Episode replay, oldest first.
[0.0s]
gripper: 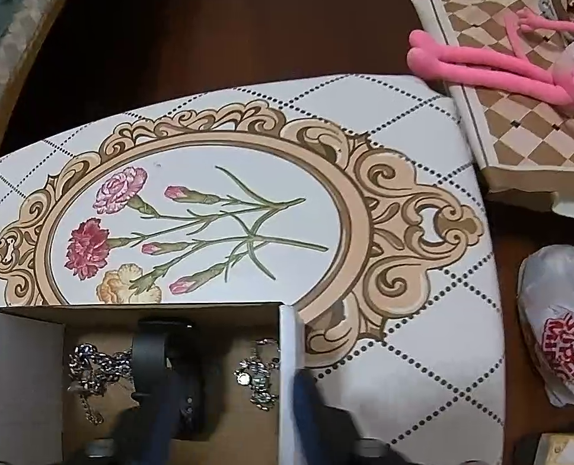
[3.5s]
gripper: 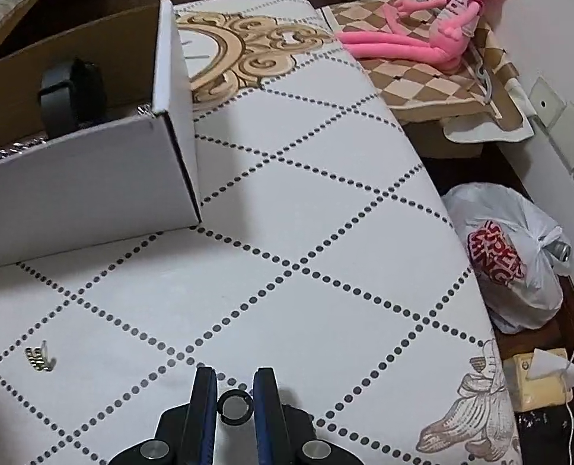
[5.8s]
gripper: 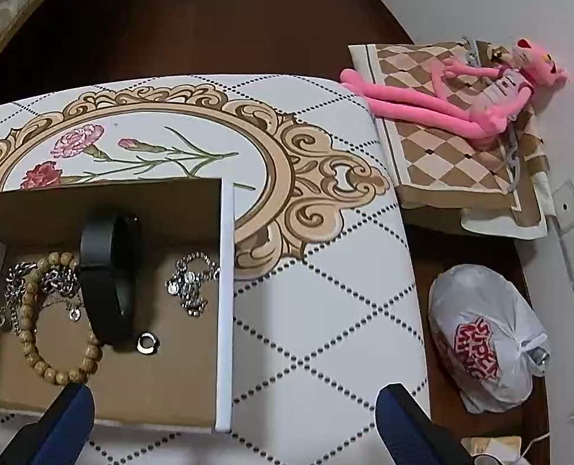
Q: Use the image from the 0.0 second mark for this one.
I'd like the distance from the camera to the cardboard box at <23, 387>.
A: 17.3 centimeters
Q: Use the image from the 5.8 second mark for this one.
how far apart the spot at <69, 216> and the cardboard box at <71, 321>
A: 6.8 centimeters
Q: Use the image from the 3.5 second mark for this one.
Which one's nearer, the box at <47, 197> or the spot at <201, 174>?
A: The box at <47, 197>
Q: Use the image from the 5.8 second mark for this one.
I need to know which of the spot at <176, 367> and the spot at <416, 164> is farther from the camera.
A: The spot at <416, 164>
